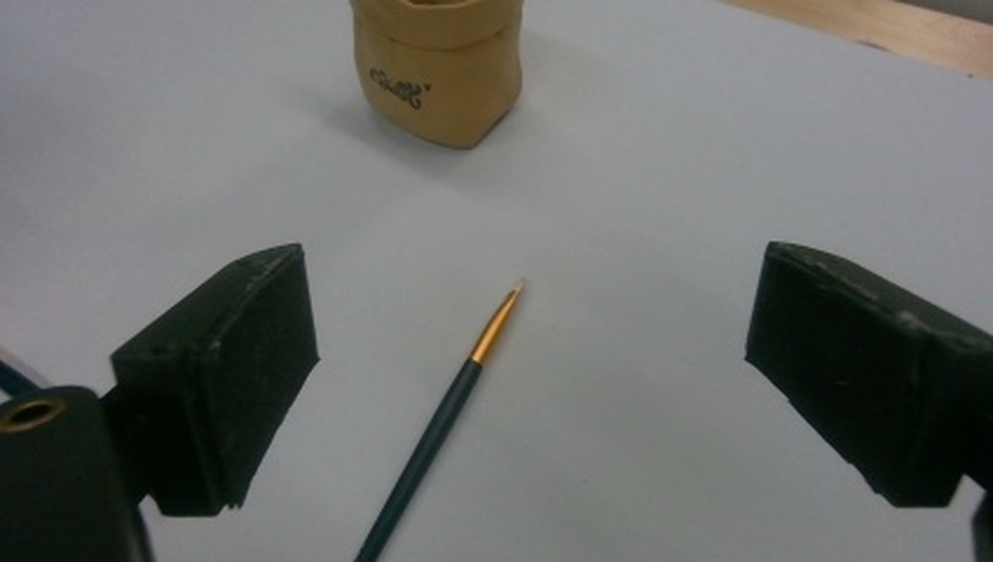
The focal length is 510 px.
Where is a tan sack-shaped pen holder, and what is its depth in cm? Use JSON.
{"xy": [436, 45], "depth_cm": 21.3}
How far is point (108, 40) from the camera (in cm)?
32.8
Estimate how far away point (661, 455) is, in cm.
18.1
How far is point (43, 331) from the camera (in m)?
0.216
